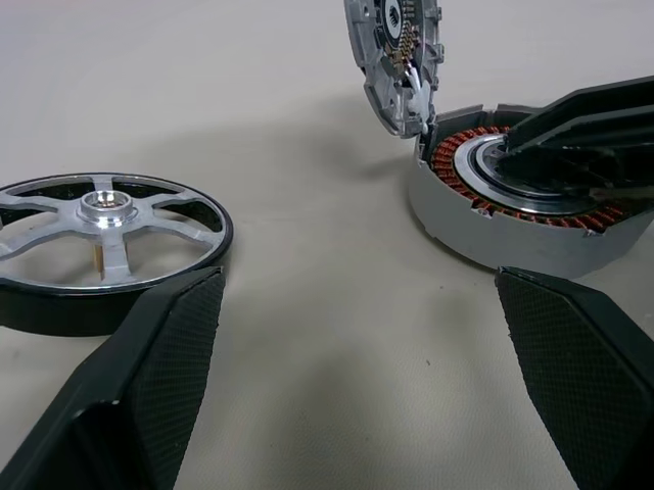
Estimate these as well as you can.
Is the surface at (595, 137) nearer the camera than the surface at (409, 237) is? Reply YES or NO.
Answer:
YES.
Length of the straight line joining the surface at (510, 237) and the surface at (48, 272)? (in inches) Tell me briefly.
Answer:
Estimated: 6.9 inches.
Which object has the greater depth, the surface at (510, 237) or the surface at (168, 472)? Tell me briefly.
Answer:
The surface at (510, 237) lies farther out.
